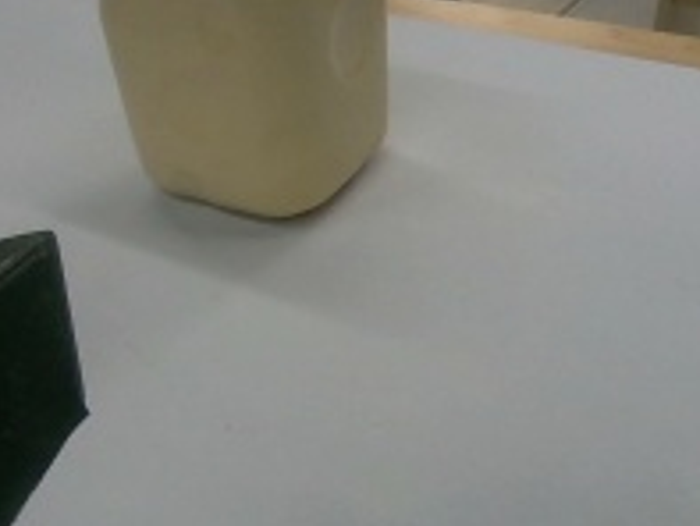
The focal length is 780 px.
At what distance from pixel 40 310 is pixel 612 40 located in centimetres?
47.4

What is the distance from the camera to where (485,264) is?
272 mm

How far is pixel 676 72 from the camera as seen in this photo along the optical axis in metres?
0.39

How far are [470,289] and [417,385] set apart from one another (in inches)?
1.93

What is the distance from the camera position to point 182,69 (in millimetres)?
267

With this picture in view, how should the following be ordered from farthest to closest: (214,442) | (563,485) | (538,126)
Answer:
1. (538,126)
2. (214,442)
3. (563,485)

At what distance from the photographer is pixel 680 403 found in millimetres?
213

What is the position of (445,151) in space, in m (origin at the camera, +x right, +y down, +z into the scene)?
(0.043, -0.049, 0.340)

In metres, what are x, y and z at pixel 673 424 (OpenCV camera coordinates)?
(0.090, 0.045, 0.208)

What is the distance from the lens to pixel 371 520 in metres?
0.19

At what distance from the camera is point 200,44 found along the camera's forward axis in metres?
0.26

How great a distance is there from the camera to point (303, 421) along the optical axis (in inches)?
8.63

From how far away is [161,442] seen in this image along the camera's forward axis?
0.22m

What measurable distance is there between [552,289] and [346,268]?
0.236ft

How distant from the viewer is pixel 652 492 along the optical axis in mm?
190

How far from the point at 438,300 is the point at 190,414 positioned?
0.09 metres

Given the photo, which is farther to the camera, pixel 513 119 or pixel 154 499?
pixel 513 119

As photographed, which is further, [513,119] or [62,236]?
[513,119]

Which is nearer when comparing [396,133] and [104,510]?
[104,510]

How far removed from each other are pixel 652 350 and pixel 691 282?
40mm

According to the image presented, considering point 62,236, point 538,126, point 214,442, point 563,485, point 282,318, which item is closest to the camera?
point 563,485

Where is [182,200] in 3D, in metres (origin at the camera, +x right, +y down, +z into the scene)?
(-0.066, -0.025, 0.317)

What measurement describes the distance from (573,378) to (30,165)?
252mm
